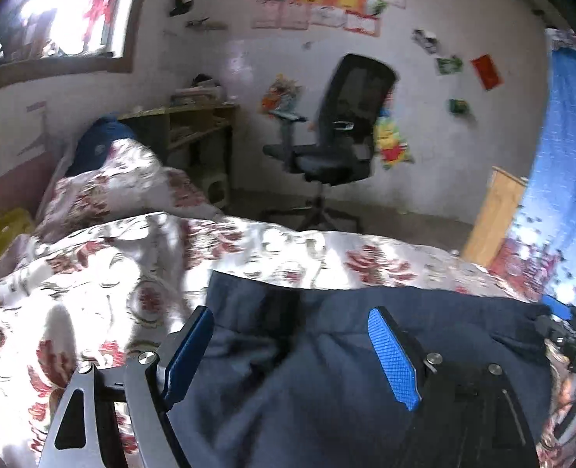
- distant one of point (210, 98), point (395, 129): Point (395, 129)
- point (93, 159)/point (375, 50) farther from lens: Point (375, 50)
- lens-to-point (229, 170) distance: 5.8 ft
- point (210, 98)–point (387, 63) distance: 4.2 ft
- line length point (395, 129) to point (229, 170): 4.4 ft
